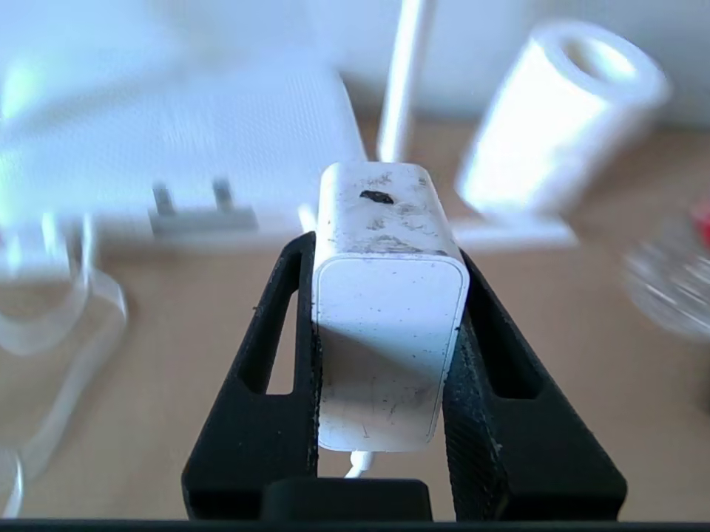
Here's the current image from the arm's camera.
<question>In the actual world, the spot at pixel (477, 400) is how far from the adapter located at (387, 325)?</question>
<answer>about 23 millimetres</answer>
<question>What's the range from the camera to the spot at pixel (265, 69)?</question>
<answer>about 326 millimetres</answer>
<question>In the actual world, the spot at pixel (265, 69) is how far from the spot at pixel (276, 73)?</question>
<answer>about 8 millimetres</answer>
<question>I'd like the distance from the camera to the adapter located at (387, 325).</question>
<answer>about 98 millimetres</answer>
